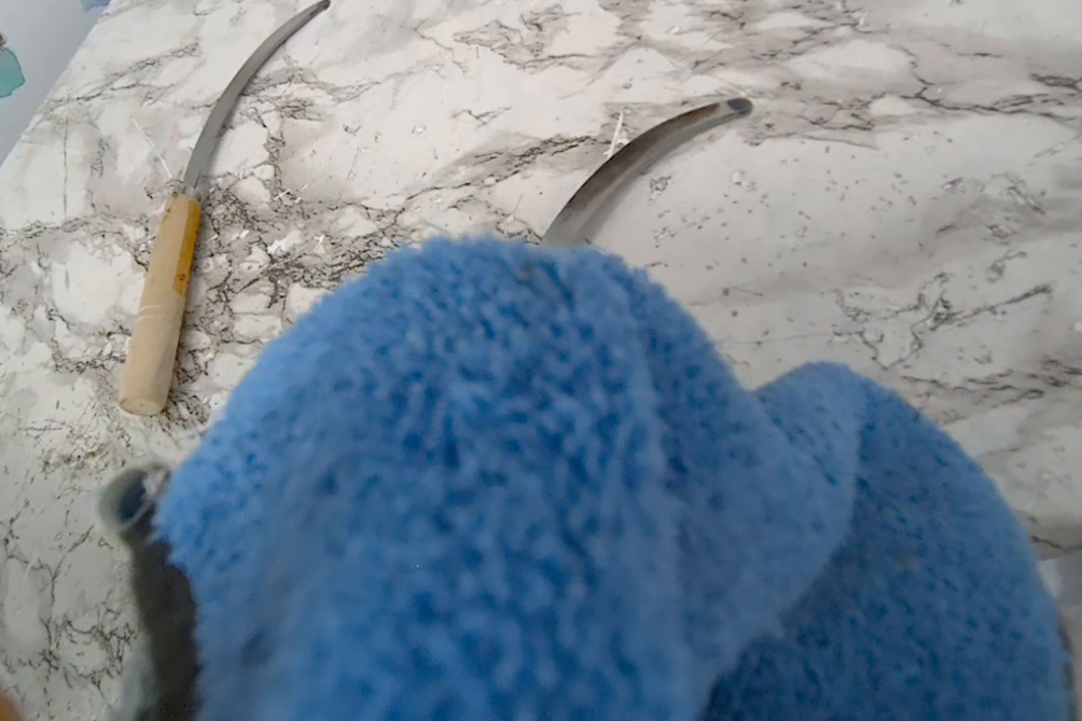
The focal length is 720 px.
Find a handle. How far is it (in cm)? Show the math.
Pixel: (150, 355)
Edge pixels: (137, 415), (190, 196)
Apparent size = √((190 - 137)² + (415 - 196)²) = 225 px
Physical size ≈ 12.6 cm
Depth = focal length × physical size / apparent size = 720 × 12.6 / 225 = 40.3 cm
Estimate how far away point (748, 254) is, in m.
0.282
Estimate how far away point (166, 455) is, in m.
0.366
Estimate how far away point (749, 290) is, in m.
0.276
